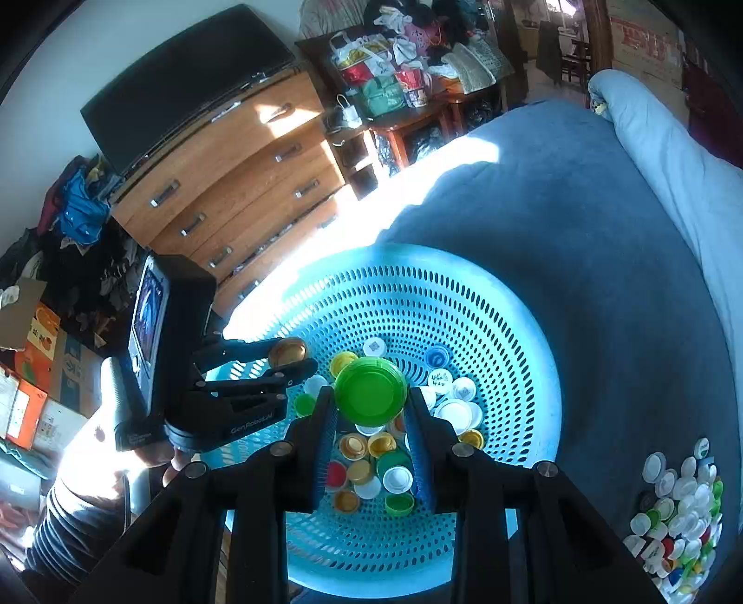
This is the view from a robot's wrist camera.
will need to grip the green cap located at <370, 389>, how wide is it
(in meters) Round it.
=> 0.03 m
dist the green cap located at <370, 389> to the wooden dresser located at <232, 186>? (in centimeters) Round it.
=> 97 cm
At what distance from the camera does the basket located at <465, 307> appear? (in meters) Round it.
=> 0.29 m
